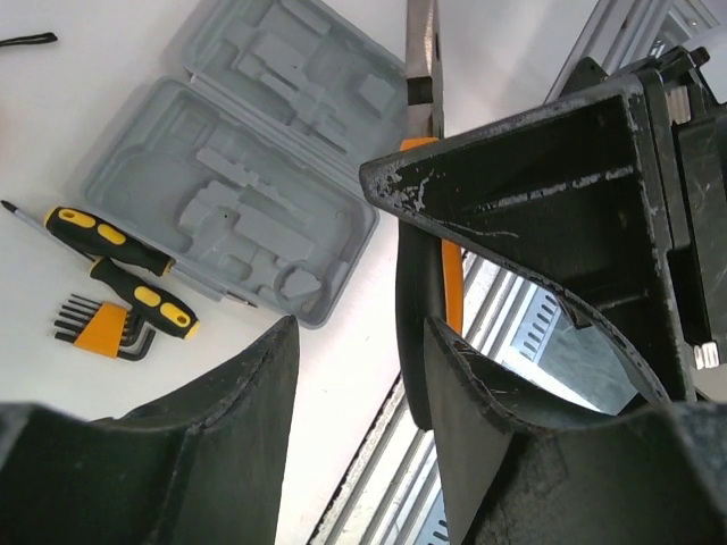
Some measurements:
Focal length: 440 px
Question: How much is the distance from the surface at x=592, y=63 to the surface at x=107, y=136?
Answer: 19.8 in

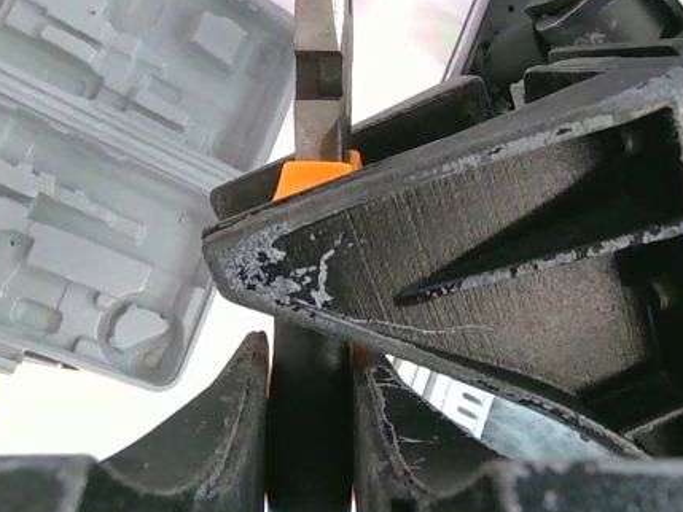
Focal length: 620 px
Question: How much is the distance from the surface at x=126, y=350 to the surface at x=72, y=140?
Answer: 4.8 in

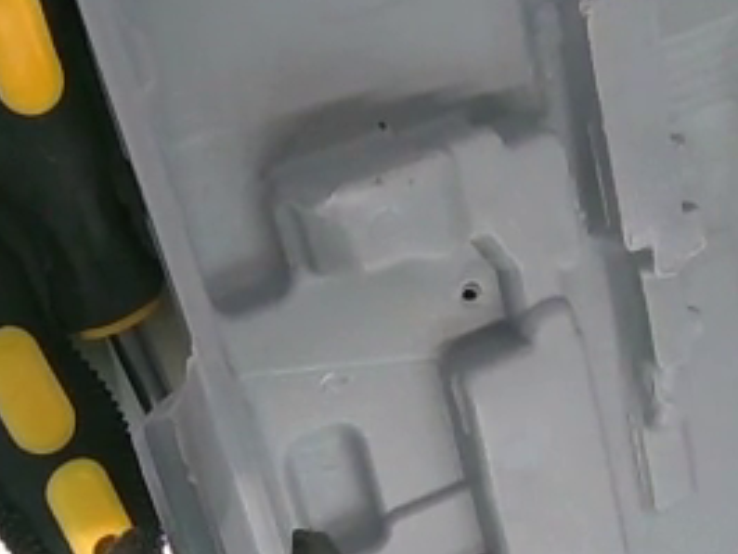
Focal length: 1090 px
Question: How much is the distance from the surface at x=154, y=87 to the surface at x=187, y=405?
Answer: 1.9 in

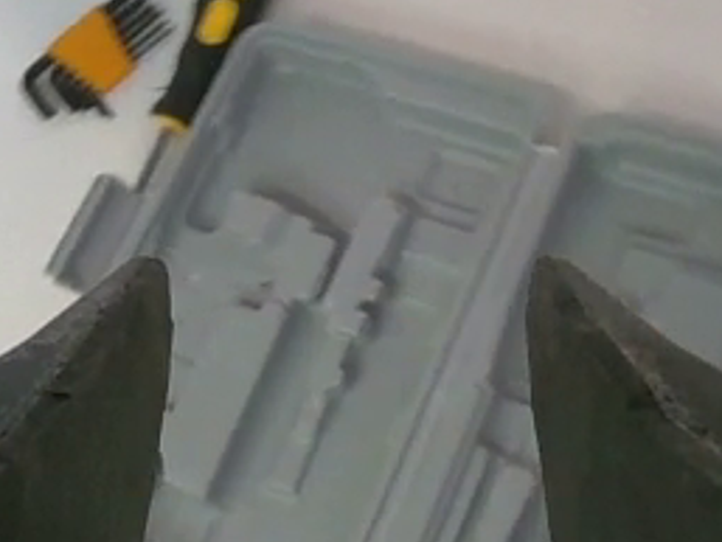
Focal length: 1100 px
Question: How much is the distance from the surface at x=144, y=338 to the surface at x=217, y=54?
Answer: 11.7 in

